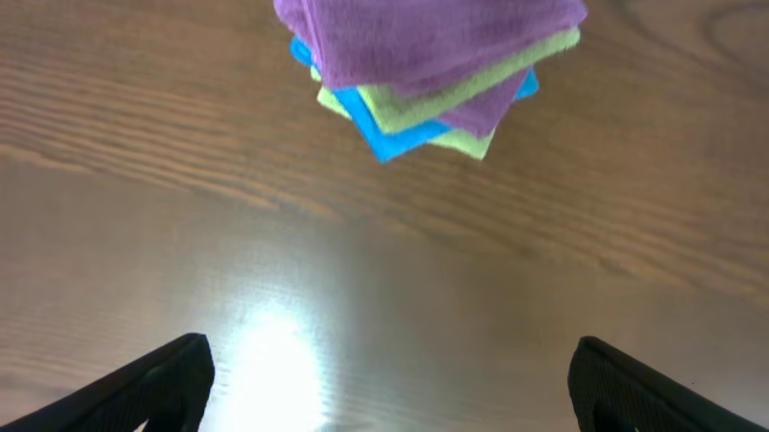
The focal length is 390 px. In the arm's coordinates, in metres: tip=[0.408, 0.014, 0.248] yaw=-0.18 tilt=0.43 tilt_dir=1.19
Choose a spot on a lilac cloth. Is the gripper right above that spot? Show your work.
Lilac cloth: at (476, 115)
Spot straight below the gripper: (360, 243)
Offset right in the picture ~ 0.080 m
Offset up in the picture ~ 0.100 m
Picture right, in the arm's axes = (cos(yaw), sin(yaw)) = (cos(-0.18), sin(-0.18)) = (0.984, -0.179)
Picture up, in the arm's axes = (-sin(yaw), cos(yaw)) = (0.179, 0.984)
Move = offset right * picture right + offset up * picture up = 0.080 * (0.984, -0.179) + 0.100 * (0.179, 0.984) = (0.097, 0.084) m
Target = tip + move = (0.408, 0.014) + (0.097, 0.084) = (0.505, 0.098) m
Length of the move = sqrt(0.097**2 + 0.084**2) = 0.128 m
Lined up (within 0.02 m)? 0.128 >= 0.02, so no
